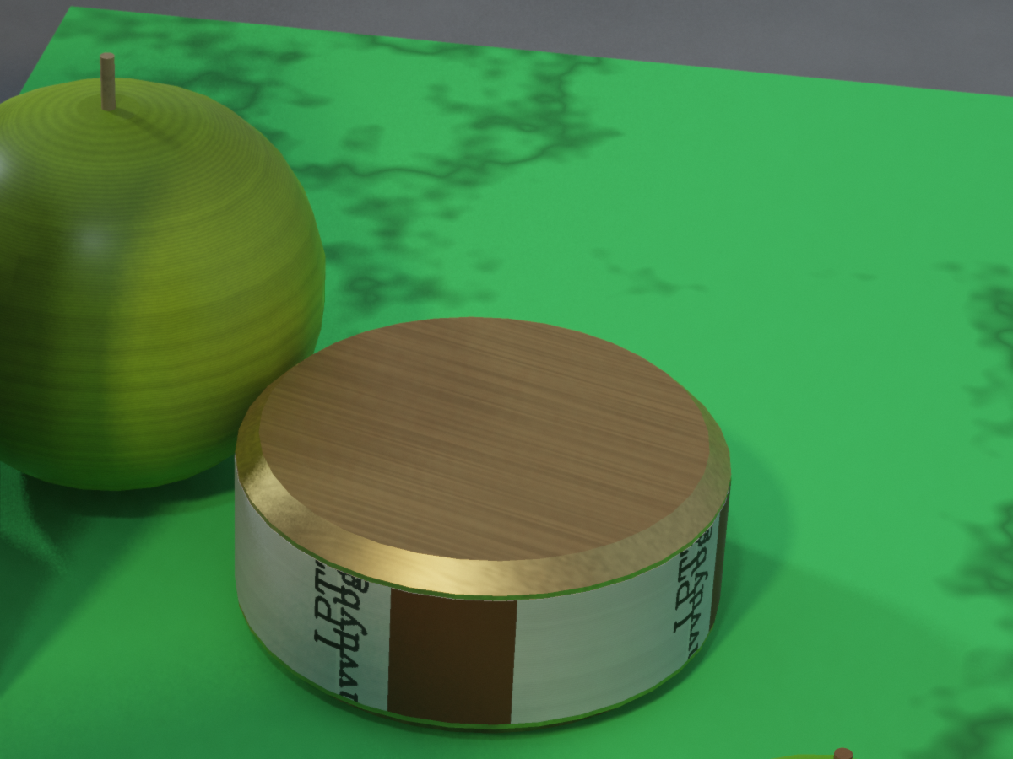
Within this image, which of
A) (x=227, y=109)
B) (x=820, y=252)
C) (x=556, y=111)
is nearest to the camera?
(x=227, y=109)

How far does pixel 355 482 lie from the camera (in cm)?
53.7

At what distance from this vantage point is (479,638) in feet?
1.72

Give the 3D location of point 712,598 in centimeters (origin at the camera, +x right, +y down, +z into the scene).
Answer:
(3.5, 3.8, 55.3)

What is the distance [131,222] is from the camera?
552mm

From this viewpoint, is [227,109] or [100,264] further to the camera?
[227,109]

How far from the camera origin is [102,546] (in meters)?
0.58

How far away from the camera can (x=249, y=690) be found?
545 mm

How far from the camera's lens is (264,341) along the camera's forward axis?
1.855 feet

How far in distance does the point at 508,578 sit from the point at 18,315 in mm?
100

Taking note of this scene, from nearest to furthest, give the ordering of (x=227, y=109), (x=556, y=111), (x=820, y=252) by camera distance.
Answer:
(x=227, y=109) < (x=820, y=252) < (x=556, y=111)

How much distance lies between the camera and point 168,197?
21.88 inches

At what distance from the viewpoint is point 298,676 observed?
542mm

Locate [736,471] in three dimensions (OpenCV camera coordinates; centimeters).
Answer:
(4.3, 1.7, 60.9)

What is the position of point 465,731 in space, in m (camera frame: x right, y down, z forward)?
(-0.007, 0.059, 0.537)

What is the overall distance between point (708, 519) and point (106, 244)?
0.369 ft

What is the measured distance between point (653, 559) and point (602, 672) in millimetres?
21

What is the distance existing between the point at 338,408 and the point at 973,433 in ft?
0.45

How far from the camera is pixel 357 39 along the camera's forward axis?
2.495 feet

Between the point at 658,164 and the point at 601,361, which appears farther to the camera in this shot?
the point at 658,164

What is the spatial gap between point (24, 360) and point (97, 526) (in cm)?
4.3

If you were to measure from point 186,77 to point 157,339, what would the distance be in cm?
19.7

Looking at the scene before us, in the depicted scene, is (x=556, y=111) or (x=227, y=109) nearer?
(x=227, y=109)
